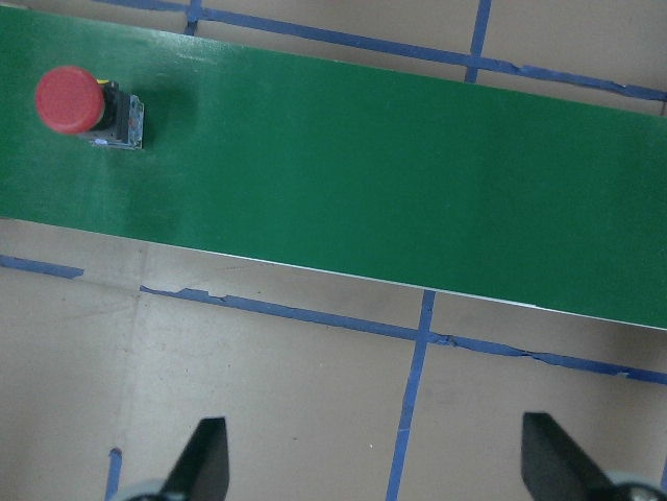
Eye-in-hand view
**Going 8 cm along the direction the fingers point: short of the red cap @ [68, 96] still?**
Yes.

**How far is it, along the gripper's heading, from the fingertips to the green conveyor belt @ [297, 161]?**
Approx. 20.3 cm.

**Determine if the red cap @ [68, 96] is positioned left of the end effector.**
Yes.

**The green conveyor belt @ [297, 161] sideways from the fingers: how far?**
4.0 cm left.

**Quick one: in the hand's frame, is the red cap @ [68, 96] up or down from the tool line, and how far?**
13.2 cm up.

